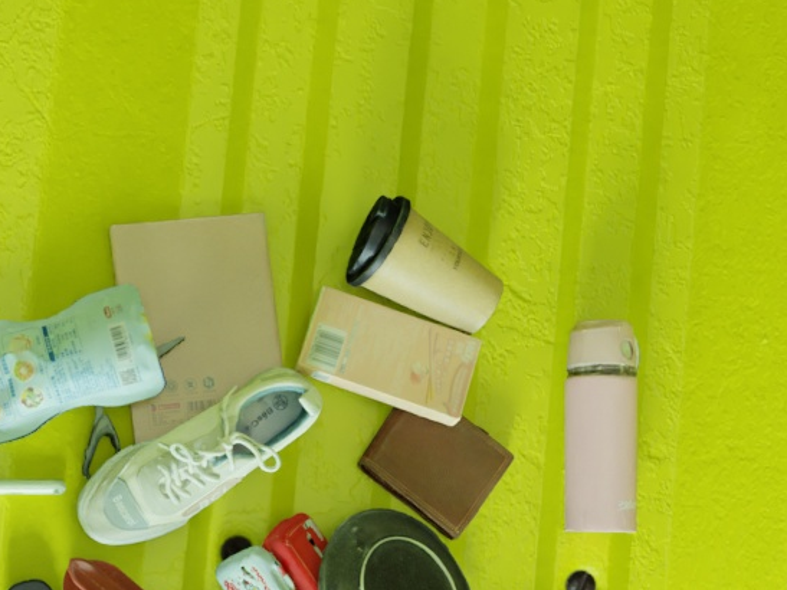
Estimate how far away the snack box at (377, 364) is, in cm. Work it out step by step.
Edge pixels: (308, 328), (470, 384)
Physical span across the view ≈ 15.8 cm
Apparent span = √((470 - 308)² + (384 - 328)²) = 171 px
Focal length ≈ 1320 px
Depth = focal length × physical span / apparent span = 1320 × 15.8 / 171 = 122.0 cm
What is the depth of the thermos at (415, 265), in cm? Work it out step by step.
Edge pixels: (358, 233), (502, 294)
Physical span across the view ≈ 14.4 cm
Apparent span = √((502 - 358)² + (294 - 233)²) = 156 px
Depth = focal length × physical span / apparent span = 1320 × 14.4 / 156 = 121.8 cm
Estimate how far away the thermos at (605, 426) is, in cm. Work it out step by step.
Edge pixels: (602, 320), (598, 533)
Physical span across the view ≈ 20.0 cm
Apparent span = √((602 - 598)² + (533 - 320)²) = 213 px
Depth = focal length × physical span / apparent span = 1320 × 20.0 / 213 = 123.9 cm
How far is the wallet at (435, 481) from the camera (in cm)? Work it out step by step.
Edge pixels: (380, 426), (486, 499)
Physical span across the view ≈ 12.1 cm
Apparent span = √((486 - 380)² + (499 - 426)²) = 129 px
Depth = focal length × physical span / apparent span = 1320 × 12.1 / 129 = 123.8 cm
